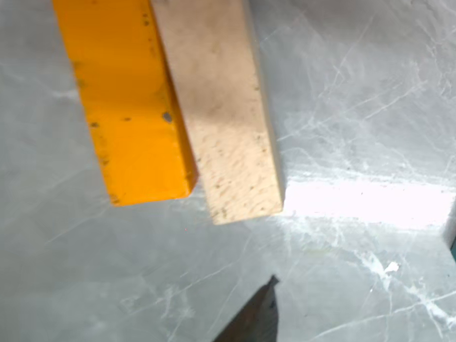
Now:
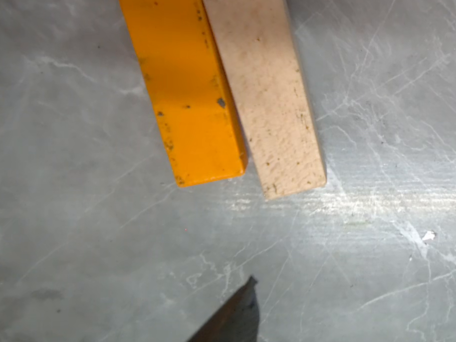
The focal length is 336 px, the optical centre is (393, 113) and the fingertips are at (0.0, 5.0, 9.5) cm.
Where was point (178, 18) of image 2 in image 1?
[121, 21]
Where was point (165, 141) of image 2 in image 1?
[100, 155]
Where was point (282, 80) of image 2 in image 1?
[238, 97]
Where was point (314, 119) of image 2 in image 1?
[274, 140]
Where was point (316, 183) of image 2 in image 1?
[270, 209]
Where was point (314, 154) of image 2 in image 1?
[270, 179]
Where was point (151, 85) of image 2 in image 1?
[86, 92]
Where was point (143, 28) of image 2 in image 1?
[78, 28]
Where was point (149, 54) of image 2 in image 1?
[85, 58]
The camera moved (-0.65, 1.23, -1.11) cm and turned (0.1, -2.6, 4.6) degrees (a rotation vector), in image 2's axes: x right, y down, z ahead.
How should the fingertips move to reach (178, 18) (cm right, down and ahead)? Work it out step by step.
Match in image 1: (121, 21)
Lens distortion: small
Without the rotation = (121, 21) rotated by (-0.1, 2.6, -4.6) degrees = (139, 46)
Shift in x = 139 - 178 = -39 px
Pixels from centre = 139 - 393 = -254 px
Depth = (focal length * move right - pixels from centre * move ahead) / shift = (336 * (-0.65) - (-254) * (-1.11)) / (-39) = (-218.4 - 281.94) / (-39) = -500.34 / (-39) = 12.8 cm
Right of the camera ~ -8.2 cm
Down from the camera ~ -3.4 cm
From the fingertips = (right, down, depth) - fingertips = (-8.2, -3.4, 12.8) - (0.0, 5.0, 9.5) = (-8.2, -8.4, 3.3) cm
Between the fingers? no
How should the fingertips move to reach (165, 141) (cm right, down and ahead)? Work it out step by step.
Match in image 1: (100, 155)
Lens distortion: small
Without the rotation = (100, 155) rotated by (-0.1, 2.6, -4.6) degrees = (130, 176)
Shift in x = 130 - 165 = -35 px
Pixels from centre = 130 - 393 = -263 px
Depth = (focal length * move right - pixels from centre * move ahead) / shift = (336 * (-0.65) - (-263) * (-1.11)) / (-35) = (-218.4 - 291.93) / (-35) = -510.33 / (-35) = 14.6 cm
Right of the camera = (x - centre x) * depth / focal length = (165 - 393) * 14.6 / 336 = -9.9 cm
Down from the camera = (y - centre y) * depth / focal length = (141 - 113) * 14.6 / 336 = 1.2 cm
From the fingertips = (right, down, depth) - fingertips = (-9.9, 1.2, 14.6) - (0.0, 5.0, 9.5) = (-9.9, -3.8, 5.1) cm
Between the fingers? no
